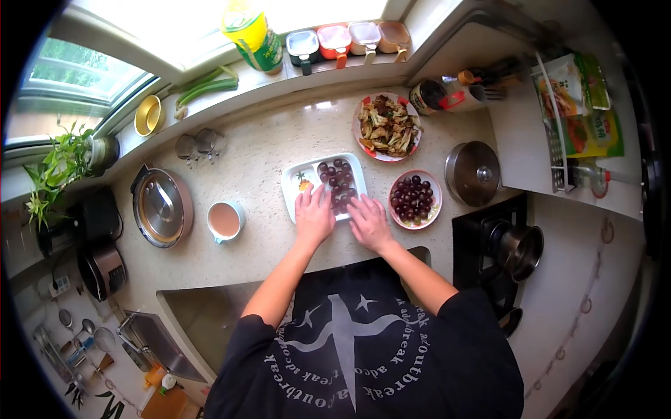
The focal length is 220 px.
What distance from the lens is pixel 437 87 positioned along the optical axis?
42.2cm

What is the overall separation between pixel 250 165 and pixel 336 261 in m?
0.399

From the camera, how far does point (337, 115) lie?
595 millimetres

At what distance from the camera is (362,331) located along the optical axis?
31.7 cm

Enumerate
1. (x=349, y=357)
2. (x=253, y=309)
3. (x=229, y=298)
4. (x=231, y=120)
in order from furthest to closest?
(x=229, y=298)
(x=231, y=120)
(x=253, y=309)
(x=349, y=357)

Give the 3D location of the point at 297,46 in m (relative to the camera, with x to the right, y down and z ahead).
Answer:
(-0.070, -0.343, 0.373)

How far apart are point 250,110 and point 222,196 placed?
28.6cm

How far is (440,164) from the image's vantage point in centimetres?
63.7

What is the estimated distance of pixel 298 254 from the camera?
0.482 m

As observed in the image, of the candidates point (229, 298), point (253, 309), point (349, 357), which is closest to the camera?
point (349, 357)

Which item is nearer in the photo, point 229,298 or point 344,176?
point 344,176

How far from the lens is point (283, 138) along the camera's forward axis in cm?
61.1

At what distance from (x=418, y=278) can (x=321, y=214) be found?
28.5cm

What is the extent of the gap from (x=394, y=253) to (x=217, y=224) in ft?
1.678

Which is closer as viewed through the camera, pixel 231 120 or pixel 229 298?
pixel 231 120

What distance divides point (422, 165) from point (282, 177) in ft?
1.430

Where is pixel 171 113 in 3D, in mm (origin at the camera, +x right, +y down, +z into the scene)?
(-447, -259, 447)

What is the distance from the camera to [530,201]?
639mm

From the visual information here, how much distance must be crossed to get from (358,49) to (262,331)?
2.023 feet

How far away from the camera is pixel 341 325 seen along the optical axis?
0.334 m

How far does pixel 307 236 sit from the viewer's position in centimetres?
50.8

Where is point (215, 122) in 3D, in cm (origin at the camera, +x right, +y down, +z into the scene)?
(-34.8, -25.1, 55.9)
